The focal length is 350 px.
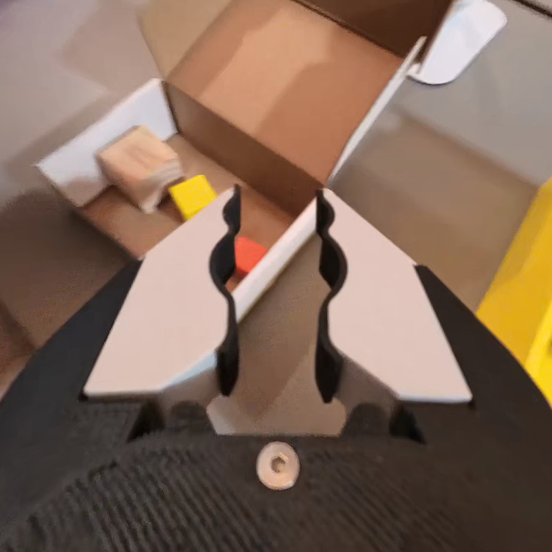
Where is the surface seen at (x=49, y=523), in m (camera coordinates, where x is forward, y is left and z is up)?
(0.050, 0.028, -0.030)

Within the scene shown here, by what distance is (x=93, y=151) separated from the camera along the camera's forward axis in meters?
0.233

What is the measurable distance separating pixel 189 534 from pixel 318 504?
0.017m

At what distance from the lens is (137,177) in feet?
0.749

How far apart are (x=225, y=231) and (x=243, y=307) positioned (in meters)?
0.115

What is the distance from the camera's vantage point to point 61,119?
0.289 meters

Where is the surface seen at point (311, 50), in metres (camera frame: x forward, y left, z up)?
(0.224, -0.025, 0.159)

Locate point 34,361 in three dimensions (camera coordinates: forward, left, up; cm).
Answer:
(7.2, 4.6, -1.5)

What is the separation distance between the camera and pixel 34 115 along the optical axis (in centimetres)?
28.8

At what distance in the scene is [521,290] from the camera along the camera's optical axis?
7.70 inches

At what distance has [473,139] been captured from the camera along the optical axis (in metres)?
0.301

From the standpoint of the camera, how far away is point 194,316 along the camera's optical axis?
0.080 meters

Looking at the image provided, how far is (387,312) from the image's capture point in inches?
3.18

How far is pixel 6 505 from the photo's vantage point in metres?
0.055
